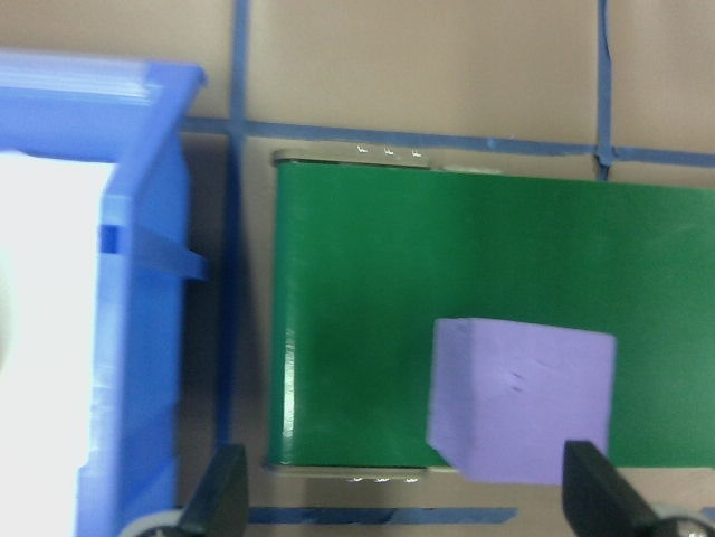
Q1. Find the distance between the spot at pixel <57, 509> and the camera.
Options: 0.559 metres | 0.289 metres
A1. 0.289 metres

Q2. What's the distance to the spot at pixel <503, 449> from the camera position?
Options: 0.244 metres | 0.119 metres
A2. 0.244 metres

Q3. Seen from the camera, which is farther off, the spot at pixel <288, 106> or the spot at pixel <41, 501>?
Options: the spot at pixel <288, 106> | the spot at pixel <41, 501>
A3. the spot at pixel <288, 106>

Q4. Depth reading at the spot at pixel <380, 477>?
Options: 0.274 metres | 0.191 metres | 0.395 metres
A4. 0.274 metres

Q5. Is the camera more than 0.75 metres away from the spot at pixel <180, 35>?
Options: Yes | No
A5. No

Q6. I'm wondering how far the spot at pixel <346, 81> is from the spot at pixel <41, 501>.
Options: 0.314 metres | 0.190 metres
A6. 0.314 metres

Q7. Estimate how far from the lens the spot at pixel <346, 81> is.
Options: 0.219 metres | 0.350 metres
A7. 0.350 metres

